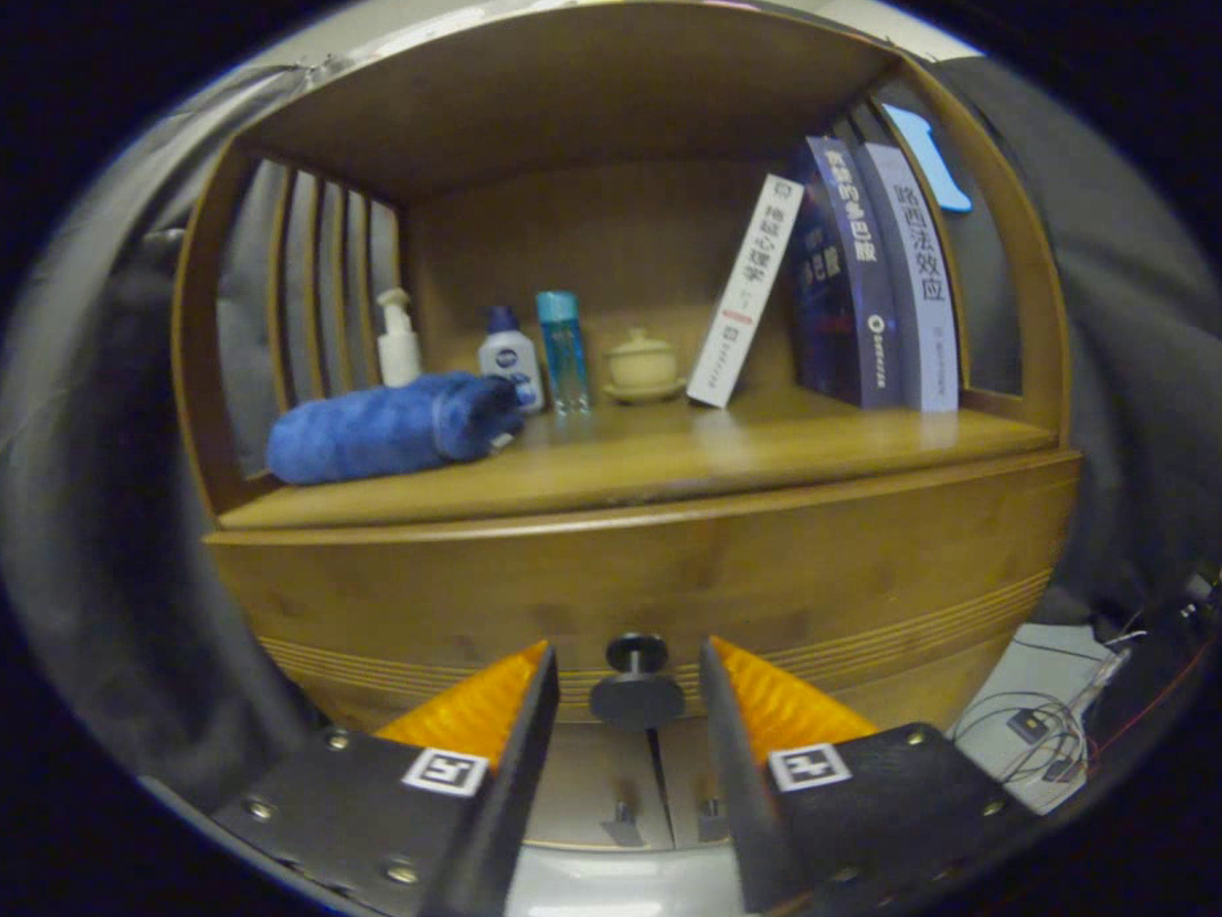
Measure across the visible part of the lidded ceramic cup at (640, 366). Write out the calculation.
Real span ≈ 6.9 cm
Edge pixels: (606, 366), (679, 366)
Apparent span = 679 - 606 = 73 px
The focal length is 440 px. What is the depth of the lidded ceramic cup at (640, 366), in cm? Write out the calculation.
Distance = focal length · real span / apparent span = 440 · 6.9 / 73 = 41.6 cm
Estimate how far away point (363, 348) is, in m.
0.376
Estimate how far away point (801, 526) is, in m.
0.165
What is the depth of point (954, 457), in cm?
17.0
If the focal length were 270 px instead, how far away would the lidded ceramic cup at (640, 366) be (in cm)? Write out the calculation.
Distance = focal length · real span / apparent span = 270 · 6.9 / 73 = 25.5 cm
